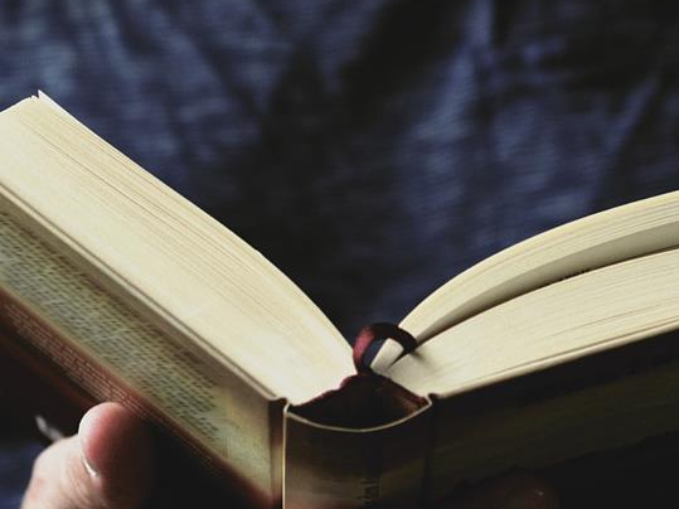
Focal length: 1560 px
Operator: Could you check which is nearer to the camera, the open book or the spot at (578,202)?
Robot: The open book.
Operator: Is the book spine more than 0.17 m from where the picture was taken?
Robot: Yep.
Operator: Could you estimate how far the spot at (266,289) is from the camera, in m?
Robot: 0.413 m.
Operator: What is the distance between the camera and the spot at (678,432), in m?
Robot: 0.460 m.
Operator: How far does the camera sit from the spot at (242,260), in m?
Robot: 0.415 m.
